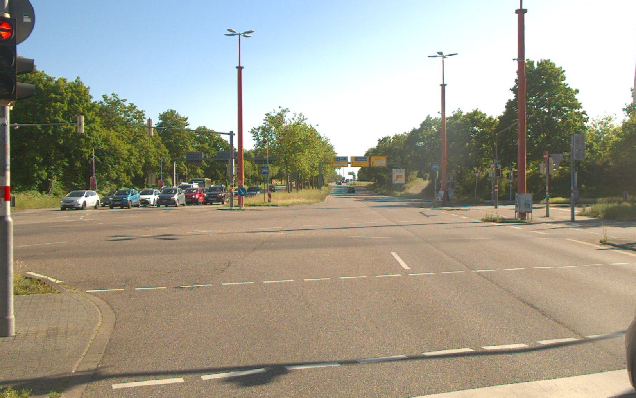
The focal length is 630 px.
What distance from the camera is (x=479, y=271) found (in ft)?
39.5

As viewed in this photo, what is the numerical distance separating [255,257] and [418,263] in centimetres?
369

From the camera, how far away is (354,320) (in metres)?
7.58

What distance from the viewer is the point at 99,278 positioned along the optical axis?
1124cm

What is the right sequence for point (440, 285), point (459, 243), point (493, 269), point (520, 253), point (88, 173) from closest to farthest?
point (440, 285), point (493, 269), point (520, 253), point (459, 243), point (88, 173)

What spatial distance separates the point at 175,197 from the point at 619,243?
39.1 meters

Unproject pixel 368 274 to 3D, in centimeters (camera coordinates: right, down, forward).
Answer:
(92, 131, 1149)

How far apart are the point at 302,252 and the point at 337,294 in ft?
18.7

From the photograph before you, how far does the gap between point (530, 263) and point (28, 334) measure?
32.6 feet

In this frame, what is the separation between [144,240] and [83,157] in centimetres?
5968

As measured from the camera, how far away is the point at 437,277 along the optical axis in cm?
1118

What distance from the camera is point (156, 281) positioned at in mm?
10713

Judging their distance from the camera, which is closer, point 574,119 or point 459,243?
point 459,243

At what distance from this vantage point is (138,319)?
7724 mm

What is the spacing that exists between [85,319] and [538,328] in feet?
17.4

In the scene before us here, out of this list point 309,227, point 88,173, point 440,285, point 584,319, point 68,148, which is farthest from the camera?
point 88,173

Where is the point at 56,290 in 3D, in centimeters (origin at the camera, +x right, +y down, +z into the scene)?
(-396, 132, 970)

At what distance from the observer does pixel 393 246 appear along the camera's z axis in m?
16.8

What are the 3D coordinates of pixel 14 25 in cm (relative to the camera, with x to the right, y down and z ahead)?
(-309, -169, 649)

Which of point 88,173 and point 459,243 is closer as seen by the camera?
point 459,243

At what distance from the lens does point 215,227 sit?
24.5m

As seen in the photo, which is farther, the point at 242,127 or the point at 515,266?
the point at 242,127

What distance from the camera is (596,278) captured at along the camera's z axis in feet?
36.9
